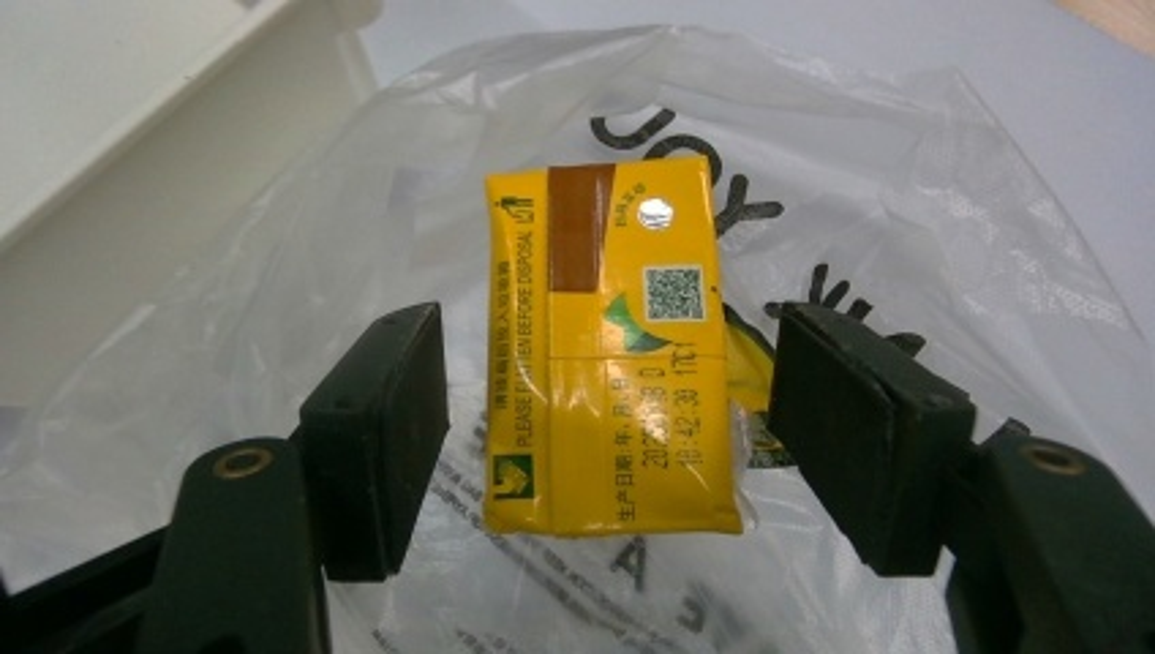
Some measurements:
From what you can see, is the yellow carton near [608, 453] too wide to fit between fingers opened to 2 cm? yes
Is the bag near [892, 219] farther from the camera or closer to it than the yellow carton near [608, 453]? farther
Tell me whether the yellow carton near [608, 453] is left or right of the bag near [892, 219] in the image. left
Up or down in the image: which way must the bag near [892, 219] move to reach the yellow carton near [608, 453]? down
